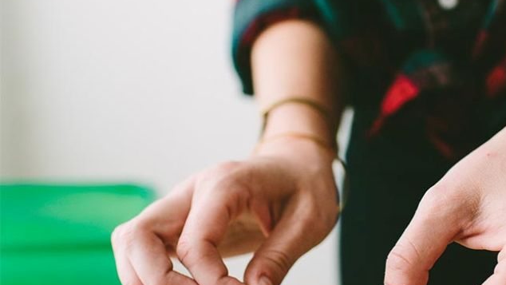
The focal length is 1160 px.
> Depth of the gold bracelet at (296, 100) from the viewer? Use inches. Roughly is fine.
Approximately 28 inches.
